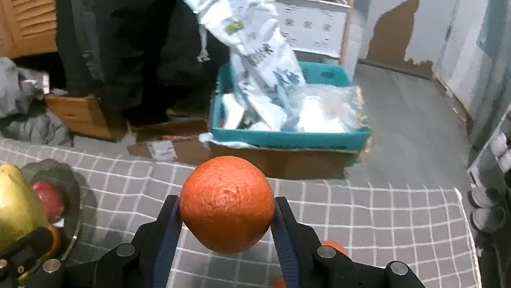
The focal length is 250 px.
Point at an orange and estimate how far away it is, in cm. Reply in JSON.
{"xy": [226, 197], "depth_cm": 10.0}
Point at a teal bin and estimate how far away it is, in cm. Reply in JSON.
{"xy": [317, 73], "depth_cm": 67.2}
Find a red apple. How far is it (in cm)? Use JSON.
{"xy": [46, 190], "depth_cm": 33.3}
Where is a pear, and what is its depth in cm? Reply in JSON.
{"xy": [21, 210], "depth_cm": 11.5}
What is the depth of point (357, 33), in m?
0.911
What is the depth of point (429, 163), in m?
0.856
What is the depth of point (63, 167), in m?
0.408
